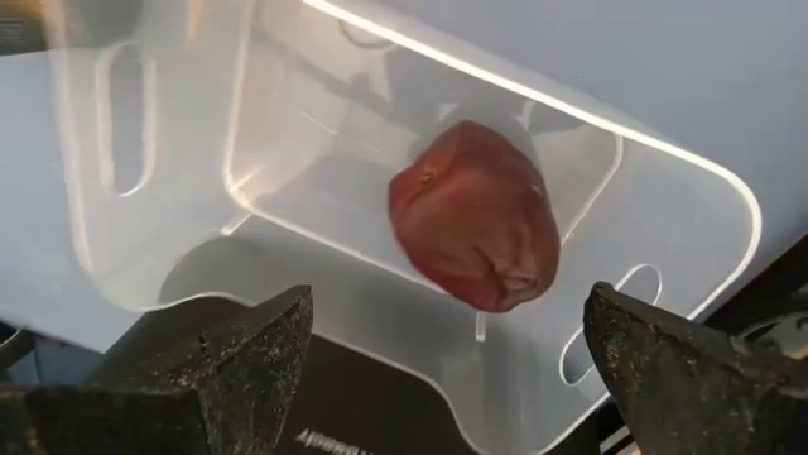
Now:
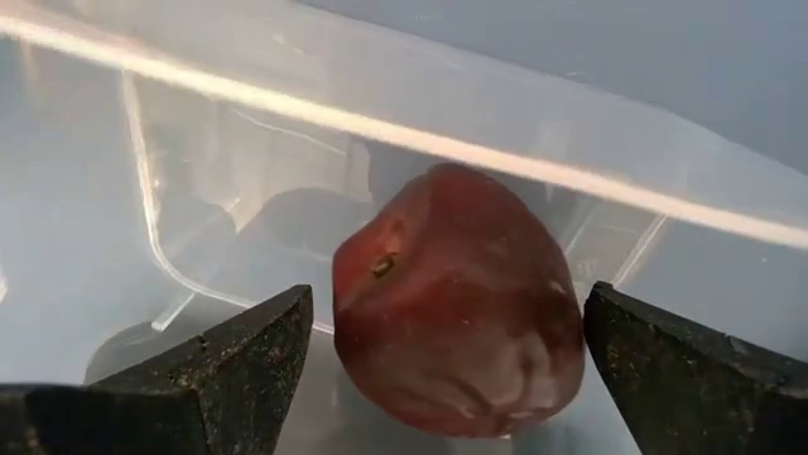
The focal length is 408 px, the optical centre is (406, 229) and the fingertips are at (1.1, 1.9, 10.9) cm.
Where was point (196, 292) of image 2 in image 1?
[252, 213]
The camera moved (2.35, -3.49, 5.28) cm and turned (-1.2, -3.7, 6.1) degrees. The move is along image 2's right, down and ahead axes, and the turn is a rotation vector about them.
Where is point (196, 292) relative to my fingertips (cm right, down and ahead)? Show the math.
Same point in image 1: (252, 213)
Lens distortion: small
Without the rotation = (252, 213) rotated by (1.2, 3.7, -6.1) degrees = (280, 220)
Shift in x = 280 - 196 = 84 px
Pixels from centre = 280 - 406 = -126 px
Depth = (focal length * move right - pixels from centre * move ahead) / shift = (408 * 2.35 - (-126) * 5.28) / 84 = (958.8 - (-665.28)) / 84 = 1624.08 / 84 = 19.3 cm
Right of the camera = (x - centre x) * depth / focal length = (196 - 406) * 19.3 / 408 = -9.9 cm
Down from the camera = (y - centre y) * depth / focal length = (292 - 229) * 19.3 / 408 = 3.0 cm
From the fingertips = (right, down, depth) - fingertips = (-9.9, 3.0, 19.3) - (1.1, 1.9, 10.9) = (-11.0, 1.1, 8.4) cm
Would the fingertips close on that exact spot? no
